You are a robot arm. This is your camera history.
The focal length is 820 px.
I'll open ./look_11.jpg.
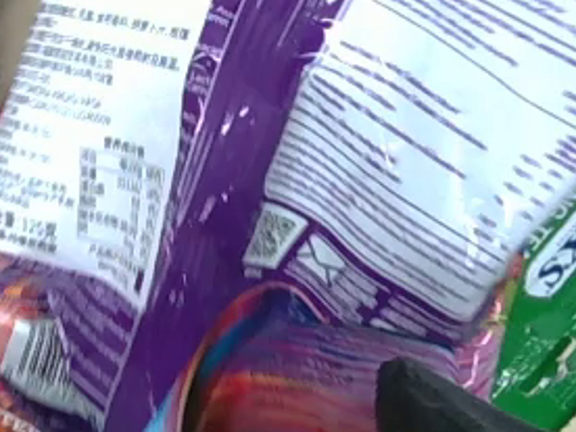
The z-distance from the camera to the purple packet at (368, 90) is 14.4 centimeters.
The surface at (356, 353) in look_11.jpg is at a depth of 15.1 centimeters.
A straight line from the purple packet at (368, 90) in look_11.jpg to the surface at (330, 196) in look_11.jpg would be 1.9 centimeters long.
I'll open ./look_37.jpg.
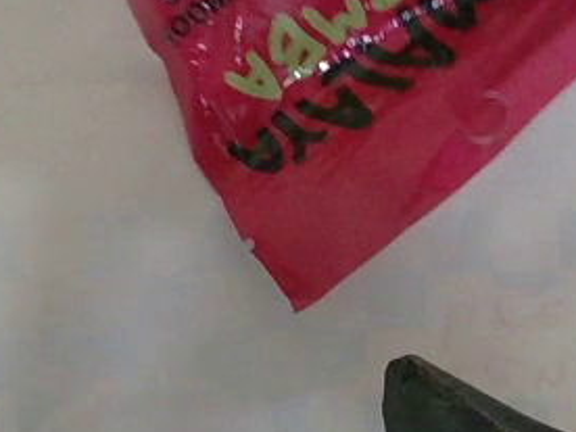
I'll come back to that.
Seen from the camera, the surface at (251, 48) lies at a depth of 16.3 centimeters.
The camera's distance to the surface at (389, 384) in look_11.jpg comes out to 14.4 centimeters.
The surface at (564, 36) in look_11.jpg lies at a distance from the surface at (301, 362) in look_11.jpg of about 7.0 centimeters.
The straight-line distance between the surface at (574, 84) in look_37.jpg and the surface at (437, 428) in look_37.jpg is 9.2 centimeters.
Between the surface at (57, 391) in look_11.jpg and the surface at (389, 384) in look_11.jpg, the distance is 6.1 centimeters.
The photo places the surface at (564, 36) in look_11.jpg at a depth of 14.6 centimeters.
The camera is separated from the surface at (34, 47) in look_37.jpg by 16.2 centimeters.
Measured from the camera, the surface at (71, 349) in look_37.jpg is 17.3 centimeters away.
